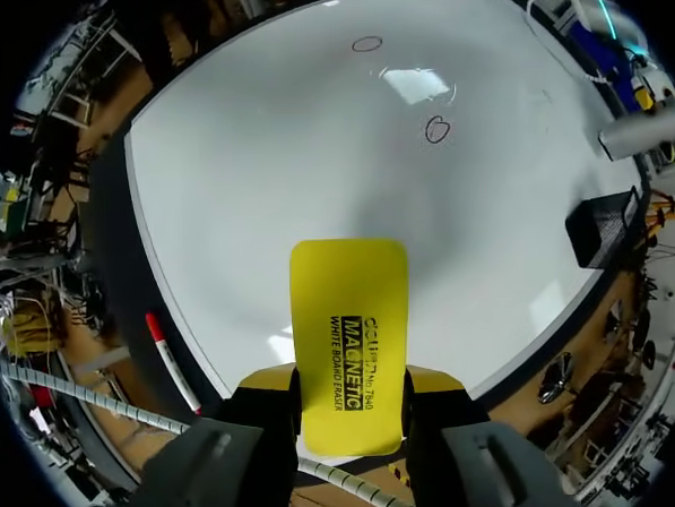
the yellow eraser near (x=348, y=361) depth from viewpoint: 0.085 m.
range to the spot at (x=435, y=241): 0.203 m.
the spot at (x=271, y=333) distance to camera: 0.214 m.
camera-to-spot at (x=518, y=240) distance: 0.195 m.
